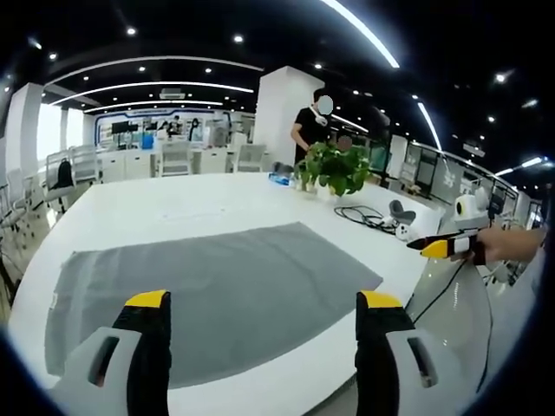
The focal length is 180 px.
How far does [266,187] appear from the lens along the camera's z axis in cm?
97.8

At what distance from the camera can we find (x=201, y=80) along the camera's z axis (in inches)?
156.36

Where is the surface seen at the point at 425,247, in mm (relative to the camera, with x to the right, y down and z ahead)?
(323, 76, 277)

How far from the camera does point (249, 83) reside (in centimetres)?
429.5

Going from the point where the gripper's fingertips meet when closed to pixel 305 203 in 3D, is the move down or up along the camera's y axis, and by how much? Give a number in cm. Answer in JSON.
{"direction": "up", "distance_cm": 8.5}

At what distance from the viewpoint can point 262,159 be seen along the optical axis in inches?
122.53

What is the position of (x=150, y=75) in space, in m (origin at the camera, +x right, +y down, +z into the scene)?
(-3.191, -3.578, 3.055)

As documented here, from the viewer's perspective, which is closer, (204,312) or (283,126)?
(204,312)

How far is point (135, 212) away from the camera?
51.3cm

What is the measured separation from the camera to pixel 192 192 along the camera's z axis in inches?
30.17

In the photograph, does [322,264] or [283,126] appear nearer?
[322,264]

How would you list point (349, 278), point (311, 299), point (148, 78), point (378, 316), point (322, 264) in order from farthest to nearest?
point (148, 78) → point (322, 264) → point (349, 278) → point (311, 299) → point (378, 316)

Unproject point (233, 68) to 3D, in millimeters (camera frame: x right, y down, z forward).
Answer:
(-895, -3436, 3374)

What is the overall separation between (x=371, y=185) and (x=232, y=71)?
13.871ft

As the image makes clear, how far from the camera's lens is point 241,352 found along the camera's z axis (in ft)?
0.65

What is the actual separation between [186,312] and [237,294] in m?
0.10

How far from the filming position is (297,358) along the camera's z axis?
0.20m

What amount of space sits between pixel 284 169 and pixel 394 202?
2.180 feet

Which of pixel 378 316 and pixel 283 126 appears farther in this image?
pixel 283 126

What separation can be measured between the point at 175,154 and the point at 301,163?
2255mm

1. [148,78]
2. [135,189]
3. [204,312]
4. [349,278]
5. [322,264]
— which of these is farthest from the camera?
[148,78]

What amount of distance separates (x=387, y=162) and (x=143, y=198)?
222.0cm

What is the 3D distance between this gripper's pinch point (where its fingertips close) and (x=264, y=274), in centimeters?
25.3

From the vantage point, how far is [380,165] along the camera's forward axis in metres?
1.77

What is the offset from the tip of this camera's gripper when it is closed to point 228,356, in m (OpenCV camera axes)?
(-0.055, 0.147, 0.062)

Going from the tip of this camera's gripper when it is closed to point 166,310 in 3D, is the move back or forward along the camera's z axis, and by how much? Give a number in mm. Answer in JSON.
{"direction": "back", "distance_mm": 43}

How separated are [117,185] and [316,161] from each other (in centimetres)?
107.4
